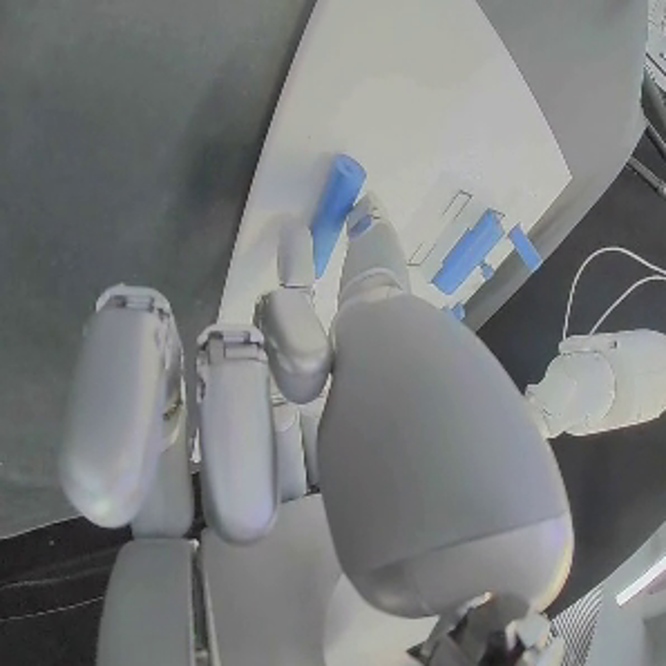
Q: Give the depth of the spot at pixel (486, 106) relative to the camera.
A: 5.3 in
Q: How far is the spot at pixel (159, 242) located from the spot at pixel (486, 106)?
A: 6.7 in
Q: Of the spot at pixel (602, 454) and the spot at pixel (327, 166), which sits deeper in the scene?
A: the spot at pixel (602, 454)
